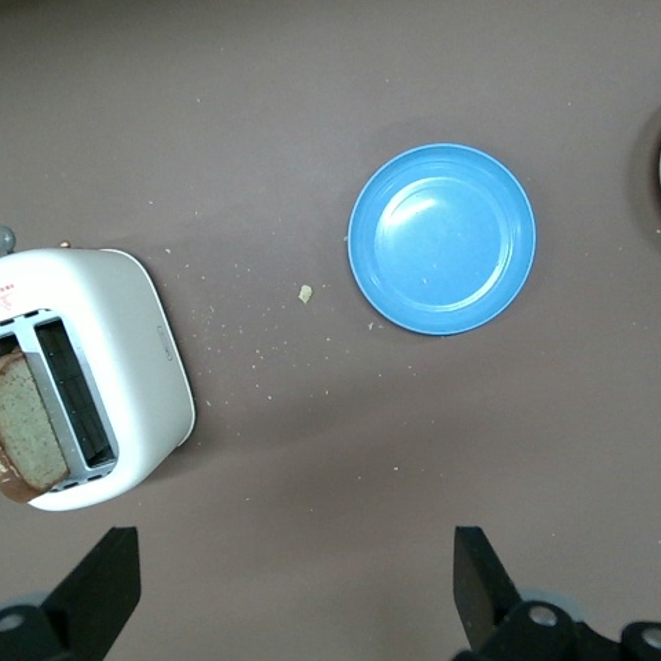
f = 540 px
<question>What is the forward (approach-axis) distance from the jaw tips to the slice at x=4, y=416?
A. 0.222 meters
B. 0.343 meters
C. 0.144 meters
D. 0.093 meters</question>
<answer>A</answer>
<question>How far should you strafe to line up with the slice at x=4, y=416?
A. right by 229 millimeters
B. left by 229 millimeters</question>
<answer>B</answer>
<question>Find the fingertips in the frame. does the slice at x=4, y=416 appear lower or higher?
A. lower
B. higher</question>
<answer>B</answer>
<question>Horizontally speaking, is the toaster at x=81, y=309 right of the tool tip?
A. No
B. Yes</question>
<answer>A</answer>
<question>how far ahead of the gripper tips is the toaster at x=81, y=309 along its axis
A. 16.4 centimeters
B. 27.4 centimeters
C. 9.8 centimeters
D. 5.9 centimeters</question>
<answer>B</answer>
